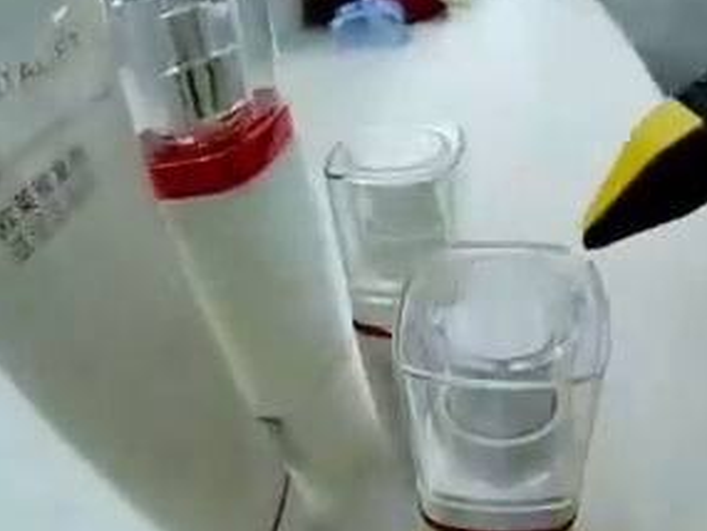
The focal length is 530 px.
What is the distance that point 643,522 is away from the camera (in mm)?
141

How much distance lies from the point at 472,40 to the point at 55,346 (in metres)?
0.727

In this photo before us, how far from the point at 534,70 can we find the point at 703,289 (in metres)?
0.398

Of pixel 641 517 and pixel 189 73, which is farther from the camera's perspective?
pixel 641 517

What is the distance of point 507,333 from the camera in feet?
0.217

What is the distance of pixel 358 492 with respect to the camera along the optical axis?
176mm

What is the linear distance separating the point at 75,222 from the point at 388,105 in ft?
1.462

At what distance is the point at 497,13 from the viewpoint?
866 mm

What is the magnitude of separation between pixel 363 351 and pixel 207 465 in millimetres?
47

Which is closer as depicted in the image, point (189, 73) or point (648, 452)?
point (189, 73)

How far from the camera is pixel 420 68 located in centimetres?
58.7

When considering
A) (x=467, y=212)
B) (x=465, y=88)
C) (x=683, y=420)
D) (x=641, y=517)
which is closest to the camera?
(x=641, y=517)

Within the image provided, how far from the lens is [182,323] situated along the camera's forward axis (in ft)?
0.344

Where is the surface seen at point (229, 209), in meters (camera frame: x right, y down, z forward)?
(-0.027, -0.012, 0.113)

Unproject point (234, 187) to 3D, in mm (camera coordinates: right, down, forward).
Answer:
(-26, -17, 112)

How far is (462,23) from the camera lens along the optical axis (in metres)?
0.804

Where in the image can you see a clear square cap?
[499,388]

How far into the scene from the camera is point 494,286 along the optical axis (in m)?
0.072
